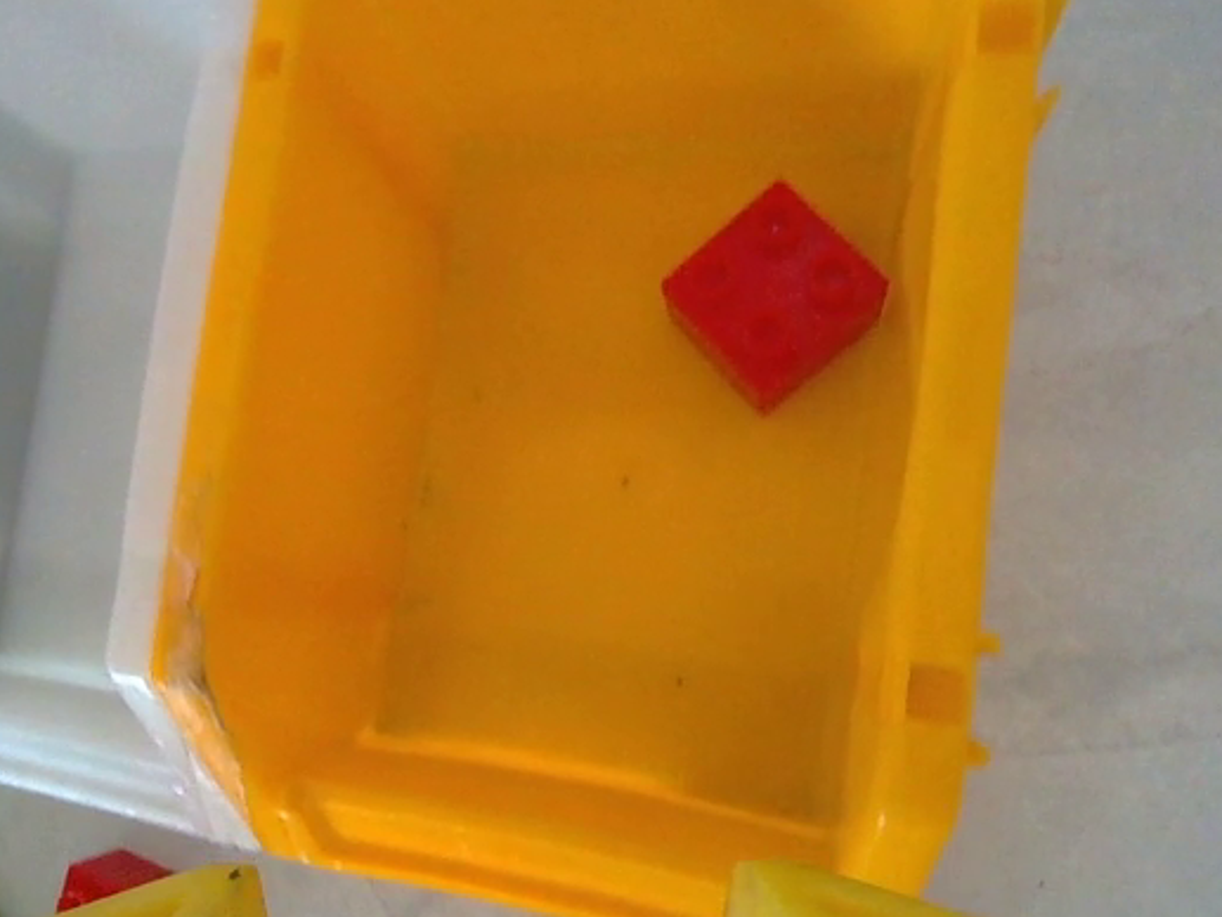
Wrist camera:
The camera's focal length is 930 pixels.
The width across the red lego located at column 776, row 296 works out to three centimetres.
